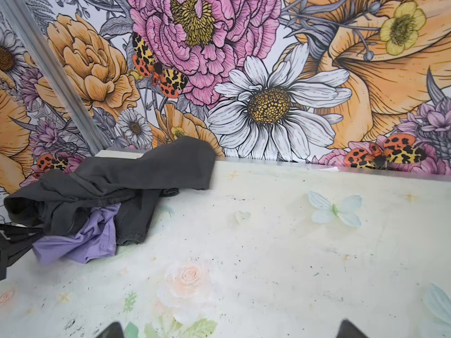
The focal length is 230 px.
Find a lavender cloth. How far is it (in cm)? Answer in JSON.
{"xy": [91, 244], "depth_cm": 47.6}
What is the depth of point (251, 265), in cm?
41.1
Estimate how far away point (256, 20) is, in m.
0.430
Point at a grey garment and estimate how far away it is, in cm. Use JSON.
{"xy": [55, 203], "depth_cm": 45.2}
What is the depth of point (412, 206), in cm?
43.6
